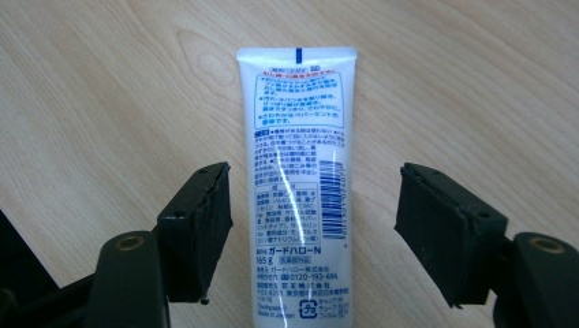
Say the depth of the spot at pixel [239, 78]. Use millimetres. 160
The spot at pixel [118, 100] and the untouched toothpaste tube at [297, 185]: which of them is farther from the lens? spot at pixel [118, 100]
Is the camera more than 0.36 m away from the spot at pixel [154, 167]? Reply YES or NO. NO
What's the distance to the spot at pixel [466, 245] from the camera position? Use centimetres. 6.8
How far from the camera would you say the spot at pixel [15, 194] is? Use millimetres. 153
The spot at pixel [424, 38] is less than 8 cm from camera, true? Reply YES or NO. NO
